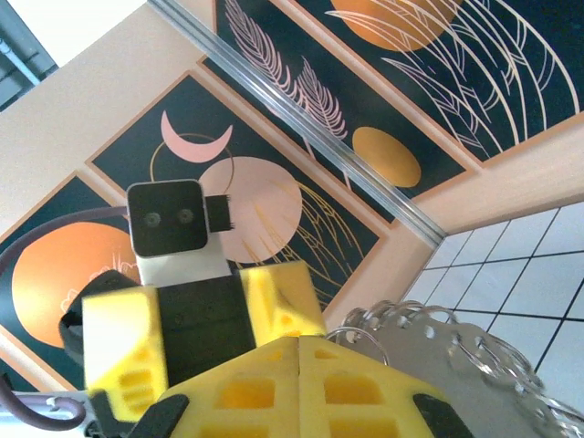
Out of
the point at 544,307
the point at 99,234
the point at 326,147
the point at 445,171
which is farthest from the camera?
the point at 326,147

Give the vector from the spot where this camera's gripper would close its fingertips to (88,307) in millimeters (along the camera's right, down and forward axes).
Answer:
(-72, -5, 31)

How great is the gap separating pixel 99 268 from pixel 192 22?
612 millimetres

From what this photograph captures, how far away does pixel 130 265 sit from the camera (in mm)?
765

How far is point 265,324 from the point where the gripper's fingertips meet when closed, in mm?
62

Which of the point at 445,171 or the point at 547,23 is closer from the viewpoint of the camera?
the point at 547,23

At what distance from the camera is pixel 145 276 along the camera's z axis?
0.655 feet

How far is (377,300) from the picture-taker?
83.8 centimetres

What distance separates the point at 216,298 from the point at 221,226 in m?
0.04

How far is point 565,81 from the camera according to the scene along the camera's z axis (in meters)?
0.42

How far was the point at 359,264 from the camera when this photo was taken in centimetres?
84.9

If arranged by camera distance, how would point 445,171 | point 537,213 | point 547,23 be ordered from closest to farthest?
point 547,23, point 537,213, point 445,171

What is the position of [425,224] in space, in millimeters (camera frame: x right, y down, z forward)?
(323, 5, 869)

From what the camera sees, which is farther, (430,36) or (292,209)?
(292,209)

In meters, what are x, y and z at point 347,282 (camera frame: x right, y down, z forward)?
(0.128, 0.138, 0.836)

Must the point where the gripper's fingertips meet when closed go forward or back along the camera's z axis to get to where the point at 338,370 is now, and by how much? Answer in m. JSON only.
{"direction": "back", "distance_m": 0.022}

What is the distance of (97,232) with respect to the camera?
766 millimetres

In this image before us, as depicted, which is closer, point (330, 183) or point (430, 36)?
point (430, 36)

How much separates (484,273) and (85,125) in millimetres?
860

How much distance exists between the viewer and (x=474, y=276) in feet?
1.99

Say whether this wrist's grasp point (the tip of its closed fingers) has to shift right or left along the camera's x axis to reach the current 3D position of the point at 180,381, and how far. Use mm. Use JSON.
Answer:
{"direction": "left", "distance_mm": 57}

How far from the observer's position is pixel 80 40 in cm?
157.7

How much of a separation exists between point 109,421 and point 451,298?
59.9 centimetres

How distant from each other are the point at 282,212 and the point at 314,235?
0.09m

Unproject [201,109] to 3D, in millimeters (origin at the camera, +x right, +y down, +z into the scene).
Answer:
(-215, -268, 853)

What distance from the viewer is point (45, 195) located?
0.76 m

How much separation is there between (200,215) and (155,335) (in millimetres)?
104
